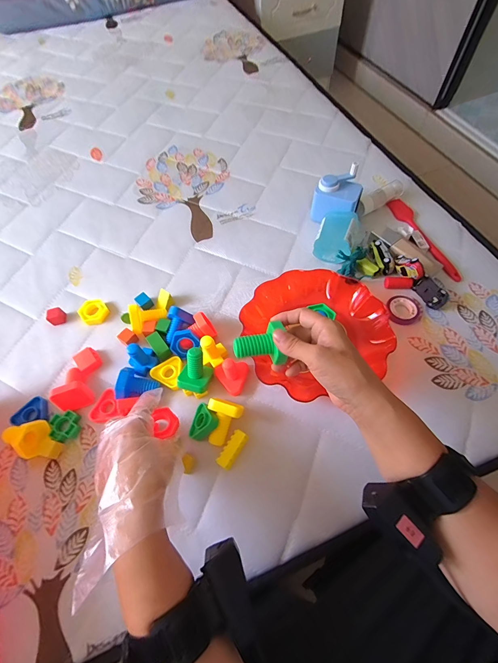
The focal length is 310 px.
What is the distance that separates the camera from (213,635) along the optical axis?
24.0cm

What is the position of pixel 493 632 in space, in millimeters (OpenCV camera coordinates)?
(202, 249, 254)

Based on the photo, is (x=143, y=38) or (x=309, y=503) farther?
(x=143, y=38)

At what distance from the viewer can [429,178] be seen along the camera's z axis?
1.385 m

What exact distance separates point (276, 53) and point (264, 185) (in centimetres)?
52.5

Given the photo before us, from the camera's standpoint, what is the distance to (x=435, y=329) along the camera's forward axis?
45.7 centimetres

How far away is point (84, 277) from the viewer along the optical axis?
542mm

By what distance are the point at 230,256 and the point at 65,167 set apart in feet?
1.494

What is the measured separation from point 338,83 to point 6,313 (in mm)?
1815

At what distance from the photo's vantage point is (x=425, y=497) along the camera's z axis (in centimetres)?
26.3

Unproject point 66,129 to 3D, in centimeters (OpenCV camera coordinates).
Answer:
(-43.9, -48.9, 74.0)

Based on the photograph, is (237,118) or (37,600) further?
(237,118)

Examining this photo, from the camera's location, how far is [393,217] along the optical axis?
577 millimetres

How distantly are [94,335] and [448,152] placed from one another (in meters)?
1.476

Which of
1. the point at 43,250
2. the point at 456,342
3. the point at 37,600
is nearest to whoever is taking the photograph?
the point at 37,600

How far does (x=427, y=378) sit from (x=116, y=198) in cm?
65.5

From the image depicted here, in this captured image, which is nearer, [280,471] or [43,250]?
[280,471]

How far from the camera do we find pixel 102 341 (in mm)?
480

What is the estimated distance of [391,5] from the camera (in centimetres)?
114.6

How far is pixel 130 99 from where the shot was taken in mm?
795

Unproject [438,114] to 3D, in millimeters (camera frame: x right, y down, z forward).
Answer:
(745, -853, 1208)

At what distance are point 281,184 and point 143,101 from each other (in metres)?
0.469

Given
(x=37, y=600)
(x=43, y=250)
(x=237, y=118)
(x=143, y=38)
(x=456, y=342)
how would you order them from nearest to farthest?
(x=37, y=600)
(x=456, y=342)
(x=43, y=250)
(x=237, y=118)
(x=143, y=38)
